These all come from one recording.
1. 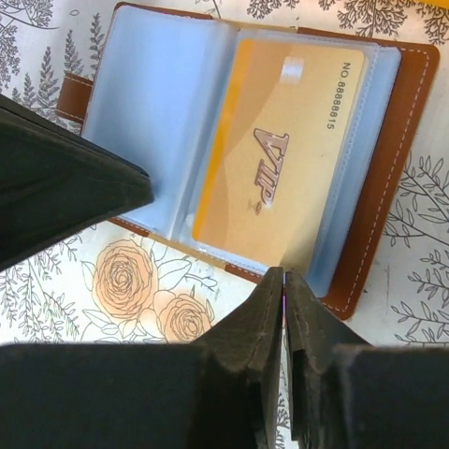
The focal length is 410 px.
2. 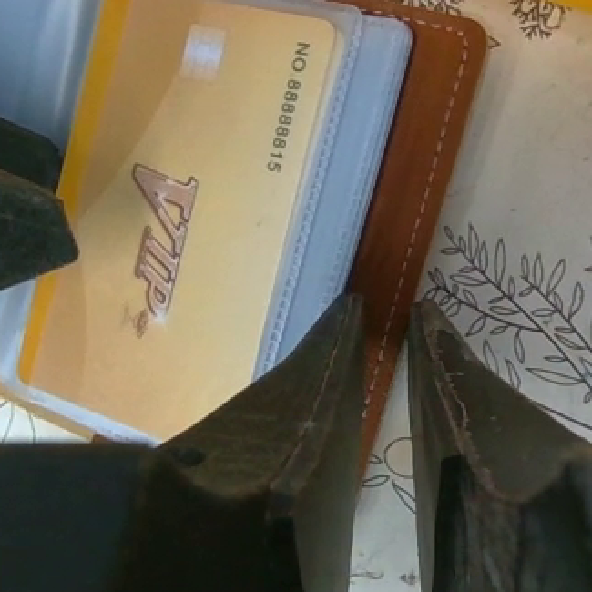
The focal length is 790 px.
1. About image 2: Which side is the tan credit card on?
Left.
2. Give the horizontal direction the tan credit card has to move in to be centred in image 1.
Left.
